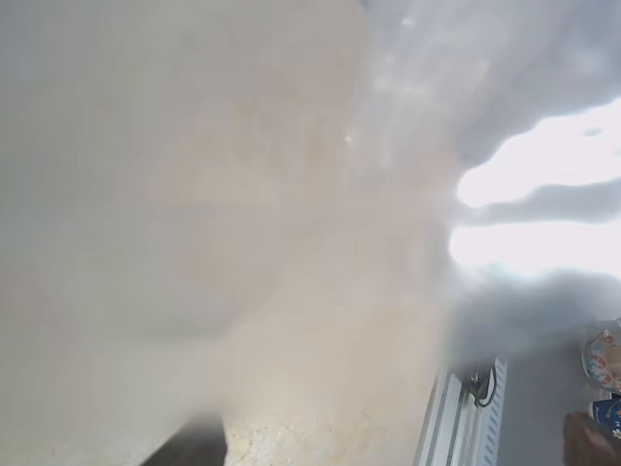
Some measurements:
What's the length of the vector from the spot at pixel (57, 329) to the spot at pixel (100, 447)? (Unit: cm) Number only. 6.0
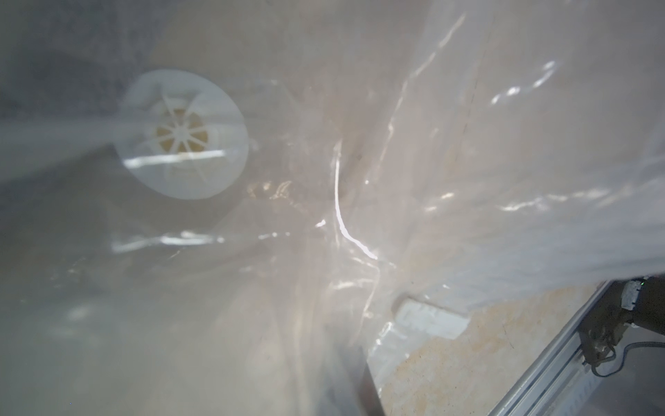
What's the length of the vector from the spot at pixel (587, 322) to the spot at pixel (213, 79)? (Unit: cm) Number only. 45.2
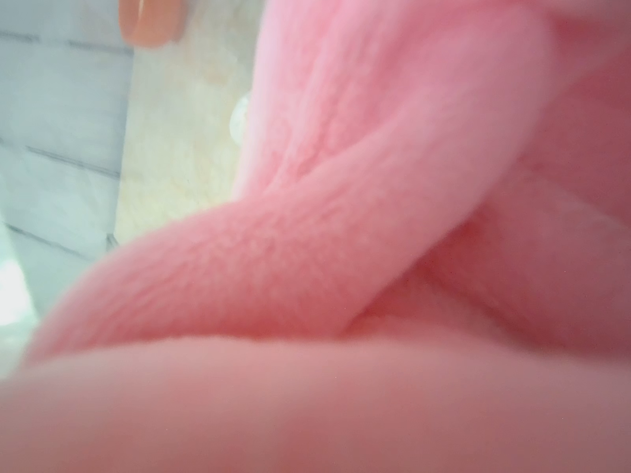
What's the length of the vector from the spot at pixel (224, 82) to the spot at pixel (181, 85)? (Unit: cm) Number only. 8.6
